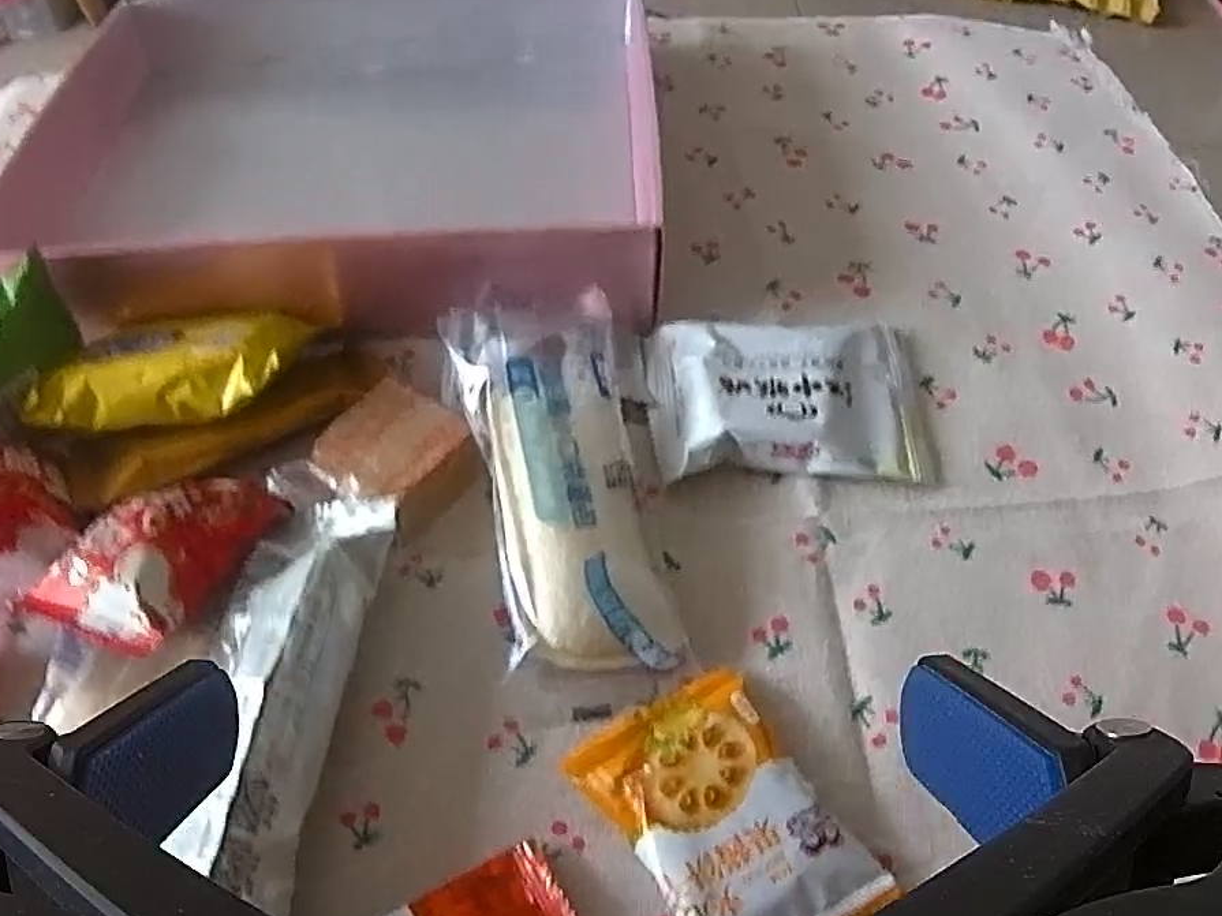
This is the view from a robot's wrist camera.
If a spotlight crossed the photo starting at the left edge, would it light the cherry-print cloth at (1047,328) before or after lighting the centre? after
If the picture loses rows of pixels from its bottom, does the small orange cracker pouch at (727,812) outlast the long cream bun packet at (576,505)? no
